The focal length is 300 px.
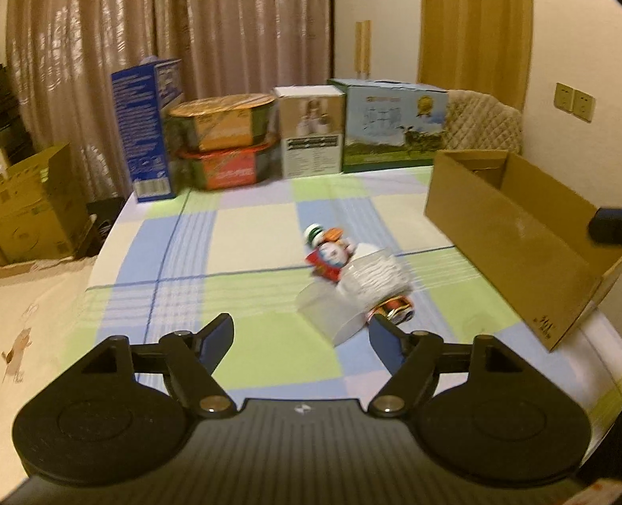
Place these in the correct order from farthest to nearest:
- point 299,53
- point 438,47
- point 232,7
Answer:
1. point 299,53
2. point 232,7
3. point 438,47

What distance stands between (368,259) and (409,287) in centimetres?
7.8

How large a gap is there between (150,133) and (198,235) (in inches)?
8.48

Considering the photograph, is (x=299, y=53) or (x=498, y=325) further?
(x=299, y=53)

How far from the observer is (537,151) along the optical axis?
2.557 ft

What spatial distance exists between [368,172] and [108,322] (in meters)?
0.57

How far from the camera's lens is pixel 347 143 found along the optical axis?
0.59 meters

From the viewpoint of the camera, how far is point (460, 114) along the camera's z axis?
71.1 cm

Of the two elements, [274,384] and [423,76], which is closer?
[274,384]

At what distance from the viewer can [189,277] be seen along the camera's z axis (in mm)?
379

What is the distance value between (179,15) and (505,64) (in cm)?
136.4

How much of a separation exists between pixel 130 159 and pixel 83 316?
30.9cm

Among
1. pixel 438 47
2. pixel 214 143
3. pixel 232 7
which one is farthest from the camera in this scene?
pixel 232 7

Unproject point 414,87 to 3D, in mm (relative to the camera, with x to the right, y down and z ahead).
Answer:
(232, -363, 556)

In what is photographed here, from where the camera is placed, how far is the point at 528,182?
44.7 cm

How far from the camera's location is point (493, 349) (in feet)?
0.26

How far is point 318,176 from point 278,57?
97.4 cm

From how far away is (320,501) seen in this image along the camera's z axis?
1.41 inches

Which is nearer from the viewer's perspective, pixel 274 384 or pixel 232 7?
pixel 274 384

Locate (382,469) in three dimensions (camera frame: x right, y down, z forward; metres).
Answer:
(0.013, 0.039, 0.042)

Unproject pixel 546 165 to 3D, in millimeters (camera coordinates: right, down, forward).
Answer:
(821, -296, 757)

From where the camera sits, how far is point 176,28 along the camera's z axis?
3.177 ft

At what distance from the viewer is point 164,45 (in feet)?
3.21
